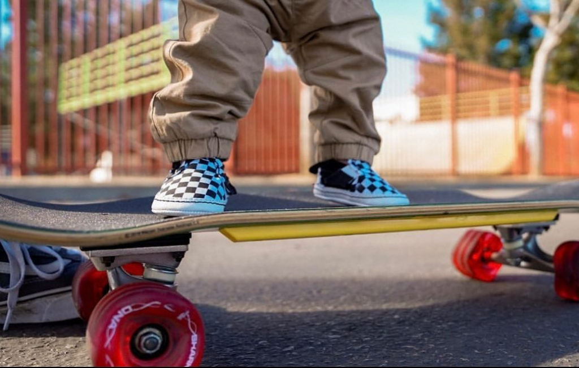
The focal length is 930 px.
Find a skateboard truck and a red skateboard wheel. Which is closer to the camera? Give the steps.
Skateboard truck: at (145, 253), depth: about 65.8 cm
Red skateboard wheel: at (94, 286), depth: about 77.0 cm
Compare the depths: 65.8 < 77.0
Closer to the camera: skateboard truck
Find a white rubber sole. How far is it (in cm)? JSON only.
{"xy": [357, 199], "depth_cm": 80.4}
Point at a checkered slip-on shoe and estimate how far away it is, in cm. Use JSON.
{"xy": [355, 184], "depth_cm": 81.2}
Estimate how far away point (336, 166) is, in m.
0.841
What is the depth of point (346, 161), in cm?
84.0
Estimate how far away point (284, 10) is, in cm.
80.8
